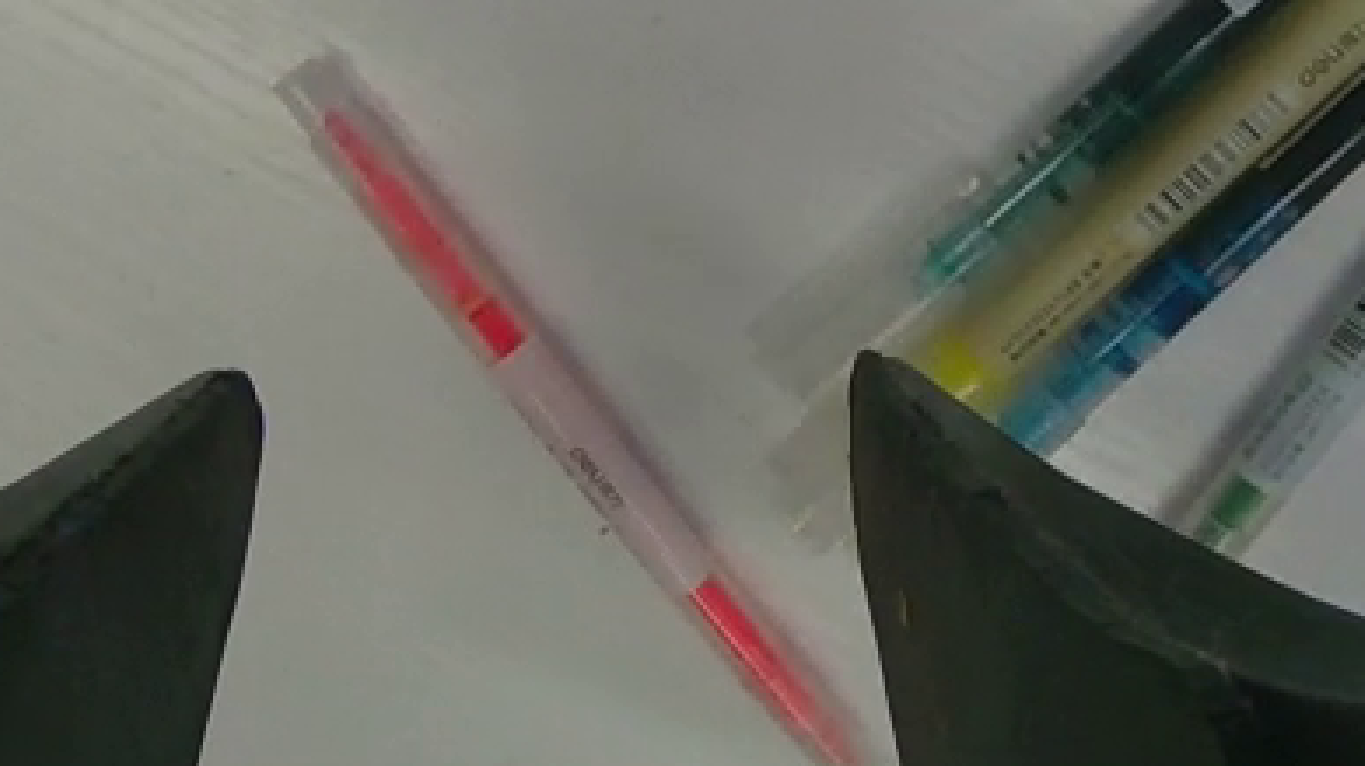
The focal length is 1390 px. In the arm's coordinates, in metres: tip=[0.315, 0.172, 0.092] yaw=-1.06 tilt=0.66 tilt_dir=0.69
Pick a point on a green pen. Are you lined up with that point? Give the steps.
Green pen: at (1296, 421)
Where the gripper would land if it went straight down: (623, 243)
Error right in the picture ≈ 0.099 m
Error up in the picture ≈ -0.023 m
Picture right, in the arm's axes = (cos(yaw), sin(yaw)) = (cos(-1.06), sin(-1.06)) = (0.489, -0.872)
Picture up, in the arm's axes = (-sin(yaw), cos(yaw)) = (0.872, 0.489)
Move = error right · picture right + error up · picture up = 0.099 · (0.489, -0.872) + (-0.023) · (0.872, 0.489) = (0.028, -0.098) m
Target = tip + move = (0.315, 0.172) + (0.028, -0.098) = (0.343, 0.074) m
Length of the move = √(0.028² + (-0.098)²) = 0.102 m
Lined up (within 0.02 m)? 0.102 ≥ 0.02, so no
